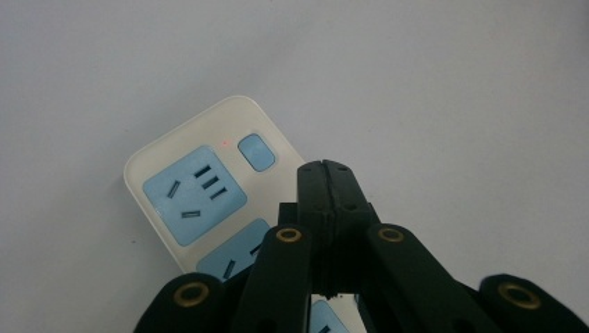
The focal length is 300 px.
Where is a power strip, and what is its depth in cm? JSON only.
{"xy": [211, 176], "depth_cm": 13.6}
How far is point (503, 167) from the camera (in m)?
0.185
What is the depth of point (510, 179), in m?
0.183
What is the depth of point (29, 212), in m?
0.150
